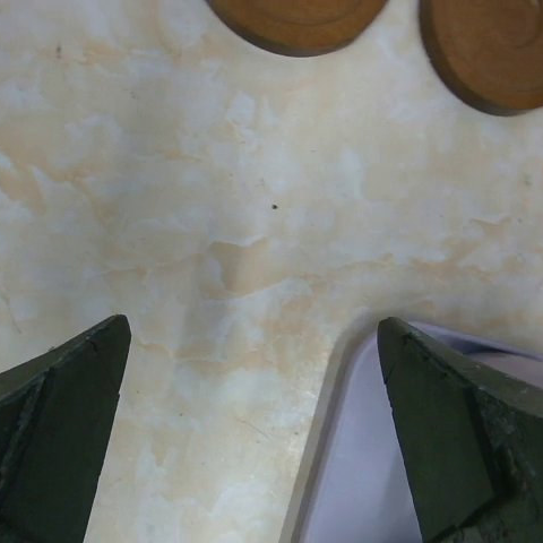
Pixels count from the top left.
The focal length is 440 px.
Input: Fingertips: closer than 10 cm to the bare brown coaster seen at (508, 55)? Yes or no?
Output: No
